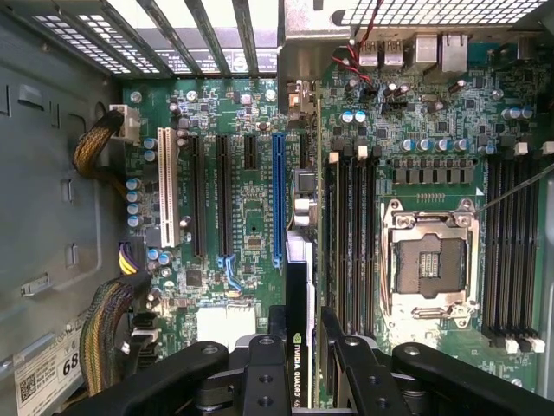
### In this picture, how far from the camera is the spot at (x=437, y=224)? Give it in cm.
25.7

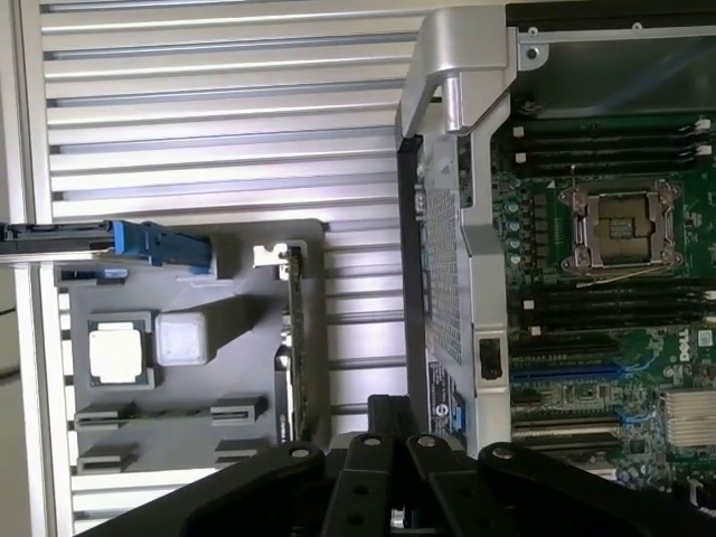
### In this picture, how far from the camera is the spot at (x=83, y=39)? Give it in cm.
37.5

